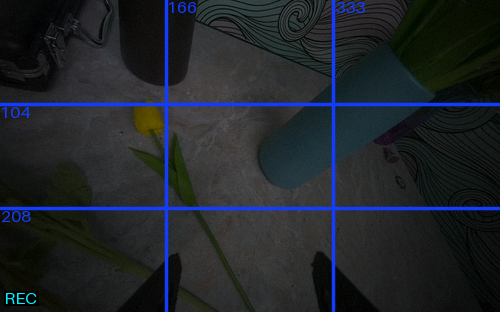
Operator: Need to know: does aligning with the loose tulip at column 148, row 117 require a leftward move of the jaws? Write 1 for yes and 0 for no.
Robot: 1
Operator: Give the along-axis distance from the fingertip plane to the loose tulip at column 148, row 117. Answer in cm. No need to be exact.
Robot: The loose tulip at column 148, row 117 is 18 cm ahead.
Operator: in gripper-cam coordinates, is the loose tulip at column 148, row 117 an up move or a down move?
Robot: It's up.
